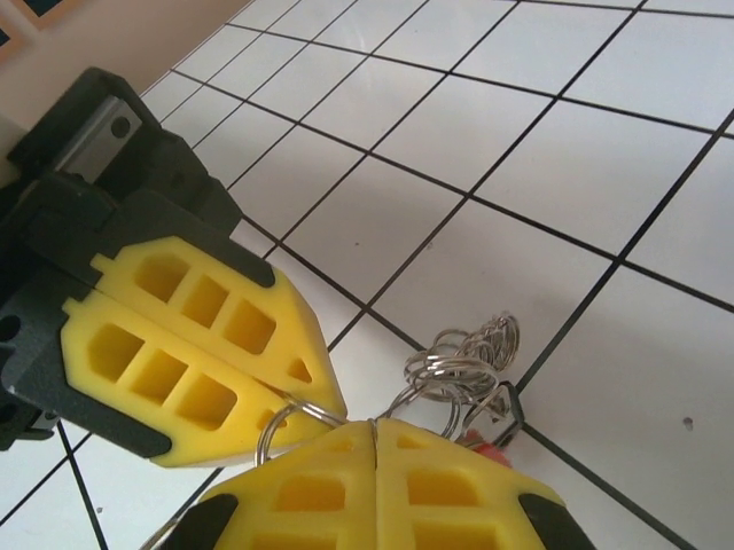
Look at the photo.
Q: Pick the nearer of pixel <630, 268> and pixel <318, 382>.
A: pixel <318, 382>
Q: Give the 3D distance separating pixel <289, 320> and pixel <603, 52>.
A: 33.1 cm
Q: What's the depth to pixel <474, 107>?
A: 34.0 cm
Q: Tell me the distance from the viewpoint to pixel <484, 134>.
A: 32.0 cm
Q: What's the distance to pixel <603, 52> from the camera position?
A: 32.1 cm
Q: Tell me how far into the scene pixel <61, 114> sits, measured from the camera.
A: 12.0 cm
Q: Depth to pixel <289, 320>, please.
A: 11.0 cm
